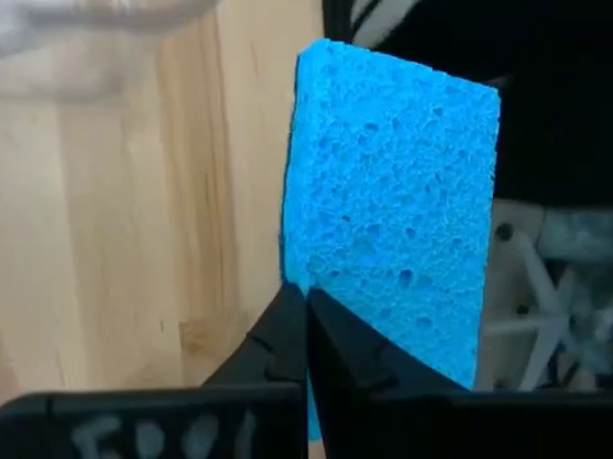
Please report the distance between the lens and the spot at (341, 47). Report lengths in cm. about 10.9 centimetres
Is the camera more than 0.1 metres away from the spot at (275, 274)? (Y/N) Y
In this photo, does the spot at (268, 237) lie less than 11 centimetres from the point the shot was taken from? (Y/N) N
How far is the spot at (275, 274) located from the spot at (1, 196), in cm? about 13.3 centimetres
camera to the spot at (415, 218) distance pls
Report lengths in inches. about 4.6 inches
